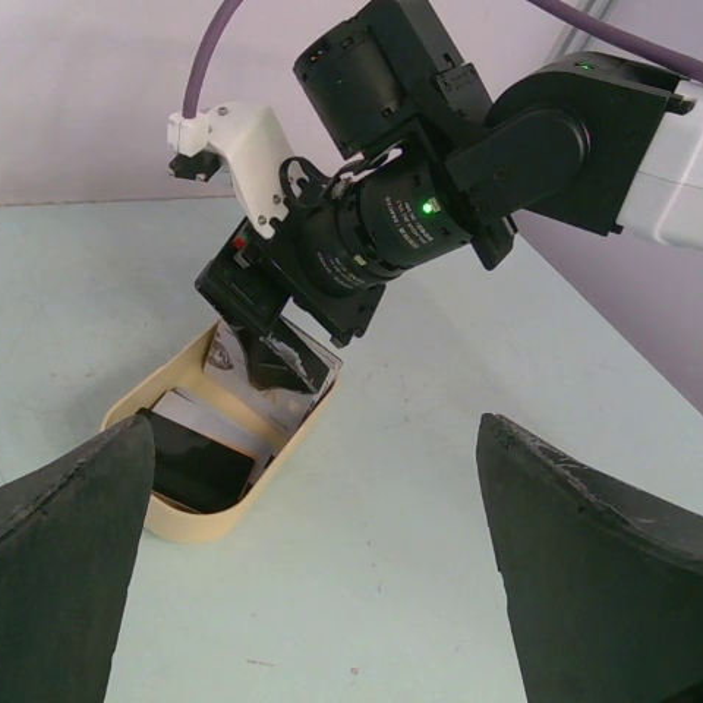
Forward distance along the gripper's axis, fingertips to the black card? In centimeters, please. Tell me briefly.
About 12.1 cm, forward only.
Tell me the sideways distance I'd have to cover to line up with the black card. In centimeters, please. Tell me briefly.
7.5 cm left, approximately.
